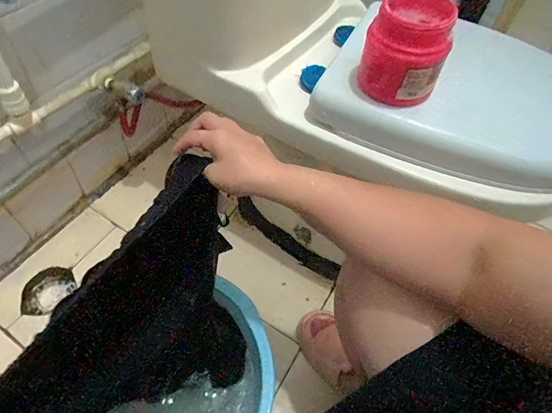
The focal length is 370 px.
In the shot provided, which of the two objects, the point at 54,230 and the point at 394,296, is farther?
the point at 54,230

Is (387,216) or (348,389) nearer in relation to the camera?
(387,216)

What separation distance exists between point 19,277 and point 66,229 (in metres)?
0.139

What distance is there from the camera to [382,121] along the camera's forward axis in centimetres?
49.8

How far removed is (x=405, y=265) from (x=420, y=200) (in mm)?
63

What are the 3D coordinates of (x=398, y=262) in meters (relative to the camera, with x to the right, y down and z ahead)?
(0.113, 0.052, 0.353)

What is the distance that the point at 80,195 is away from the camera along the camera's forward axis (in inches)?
34.43

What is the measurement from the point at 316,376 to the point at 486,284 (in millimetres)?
478

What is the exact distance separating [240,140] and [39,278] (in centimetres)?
64.5

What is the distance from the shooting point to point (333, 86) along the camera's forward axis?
524 mm

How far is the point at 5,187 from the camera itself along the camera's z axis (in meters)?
0.687

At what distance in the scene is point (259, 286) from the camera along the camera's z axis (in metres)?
0.831

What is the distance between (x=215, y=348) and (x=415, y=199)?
448mm

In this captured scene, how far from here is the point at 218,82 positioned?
1.897 feet

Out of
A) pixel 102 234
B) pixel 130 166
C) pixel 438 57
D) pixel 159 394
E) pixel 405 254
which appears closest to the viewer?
pixel 405 254

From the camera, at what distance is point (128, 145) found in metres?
0.968

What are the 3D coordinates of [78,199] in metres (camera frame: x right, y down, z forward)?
(-0.470, -0.018, 0.874)

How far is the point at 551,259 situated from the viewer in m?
0.292

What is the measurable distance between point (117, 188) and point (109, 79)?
13.99 inches

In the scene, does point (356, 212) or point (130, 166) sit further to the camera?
point (130, 166)

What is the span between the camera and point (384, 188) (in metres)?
0.374

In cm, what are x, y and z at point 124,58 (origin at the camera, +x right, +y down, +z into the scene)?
(-28.9, -28.3, 70.1)

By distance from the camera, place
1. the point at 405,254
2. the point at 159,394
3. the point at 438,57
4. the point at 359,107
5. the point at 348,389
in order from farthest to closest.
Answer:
1. the point at 348,389
2. the point at 159,394
3. the point at 359,107
4. the point at 438,57
5. the point at 405,254
